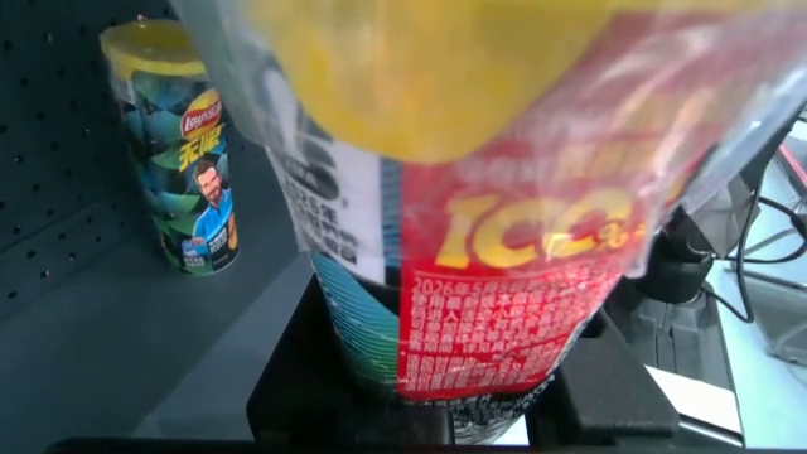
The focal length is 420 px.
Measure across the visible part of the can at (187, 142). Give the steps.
True span ≈ 6.9 cm
Edges: (133, 158), (225, 132)
Span in pixels = √((225 − 133)² + (158 − 132)²) = 96 px
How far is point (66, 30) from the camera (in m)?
0.286
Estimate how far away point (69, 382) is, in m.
0.285
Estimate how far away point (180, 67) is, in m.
0.265
